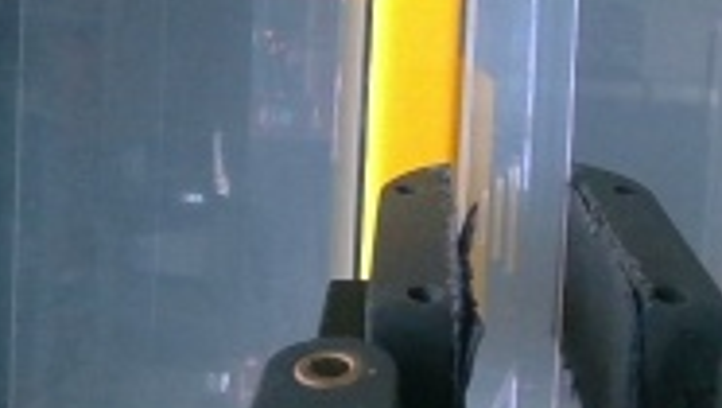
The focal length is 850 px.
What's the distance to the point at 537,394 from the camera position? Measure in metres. 0.093 metres
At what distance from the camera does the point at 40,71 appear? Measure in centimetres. 19.1 centimetres
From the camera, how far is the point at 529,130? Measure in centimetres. 9.4 centimetres
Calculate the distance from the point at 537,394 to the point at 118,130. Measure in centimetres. 13.1 centimetres
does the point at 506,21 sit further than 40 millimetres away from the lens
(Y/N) Y
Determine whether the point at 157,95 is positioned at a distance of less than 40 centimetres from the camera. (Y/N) Y
